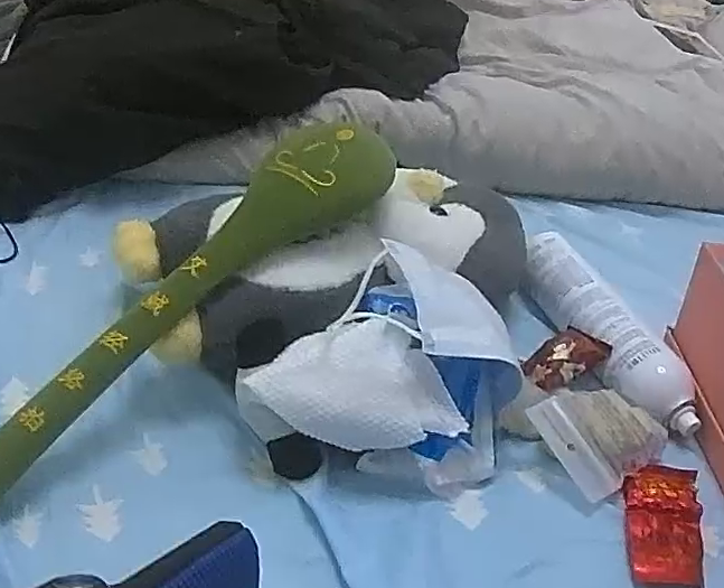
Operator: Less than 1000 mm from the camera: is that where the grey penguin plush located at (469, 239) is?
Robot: yep
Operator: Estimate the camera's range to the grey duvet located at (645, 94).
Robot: About 94 cm.
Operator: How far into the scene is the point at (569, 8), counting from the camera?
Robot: It's about 128 cm away.
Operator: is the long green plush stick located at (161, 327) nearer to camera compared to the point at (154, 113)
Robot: yep
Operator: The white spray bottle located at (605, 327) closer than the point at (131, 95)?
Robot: yep
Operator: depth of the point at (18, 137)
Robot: Looks like 74 cm.
